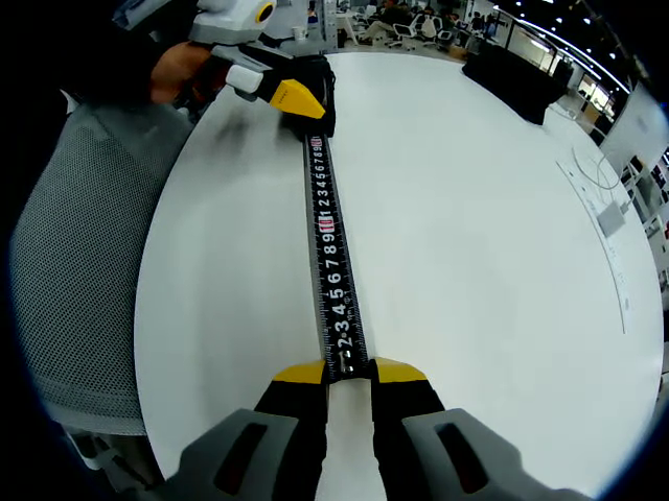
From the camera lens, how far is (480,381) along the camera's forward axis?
0.370 ft

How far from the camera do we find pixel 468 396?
11.0 cm

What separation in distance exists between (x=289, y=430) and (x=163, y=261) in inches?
7.56

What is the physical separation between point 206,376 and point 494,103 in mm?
565

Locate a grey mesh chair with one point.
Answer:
[84, 262]

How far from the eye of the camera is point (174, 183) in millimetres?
202

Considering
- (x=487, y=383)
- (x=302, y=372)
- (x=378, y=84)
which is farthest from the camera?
(x=378, y=84)

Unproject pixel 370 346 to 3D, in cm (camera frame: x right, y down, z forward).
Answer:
(1.7, 5.5, 12.9)

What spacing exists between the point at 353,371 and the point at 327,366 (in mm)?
16

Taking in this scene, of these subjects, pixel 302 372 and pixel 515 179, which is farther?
pixel 515 179

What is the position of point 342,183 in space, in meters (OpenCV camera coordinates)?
(0.000, -0.063, 0.181)

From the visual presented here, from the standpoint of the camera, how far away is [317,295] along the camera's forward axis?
0.137 m

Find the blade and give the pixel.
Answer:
(332,262)

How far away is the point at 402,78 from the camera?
0.289 metres

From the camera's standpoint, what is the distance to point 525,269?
14.3cm

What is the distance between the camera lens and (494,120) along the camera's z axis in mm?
241

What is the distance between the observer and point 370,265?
0.493 feet

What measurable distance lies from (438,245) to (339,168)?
0.356 feet

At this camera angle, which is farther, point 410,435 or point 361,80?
point 361,80
